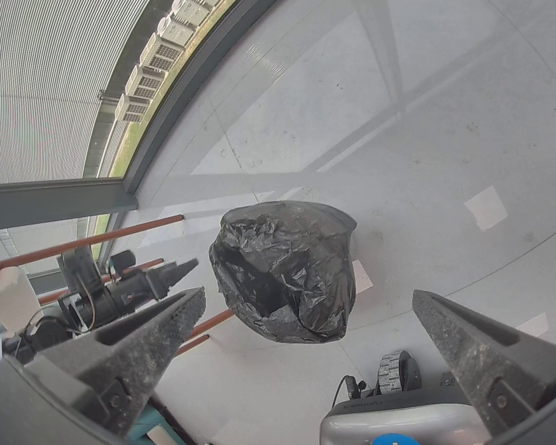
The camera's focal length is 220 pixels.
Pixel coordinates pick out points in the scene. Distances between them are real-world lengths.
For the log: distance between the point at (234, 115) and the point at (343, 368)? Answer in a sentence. My estimate is 0.841 meters.
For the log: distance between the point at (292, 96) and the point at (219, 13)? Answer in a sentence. My estimate is 0.398 meters.
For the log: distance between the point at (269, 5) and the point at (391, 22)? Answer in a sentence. My estimate is 0.378 meters.
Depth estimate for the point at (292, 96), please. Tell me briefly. 0.505 meters or so.
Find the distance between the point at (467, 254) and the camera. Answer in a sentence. I'd say 0.355 meters.
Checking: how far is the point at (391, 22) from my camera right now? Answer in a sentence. It's roughly 0.322 meters from the lens.
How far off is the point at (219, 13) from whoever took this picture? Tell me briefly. About 0.499 meters.
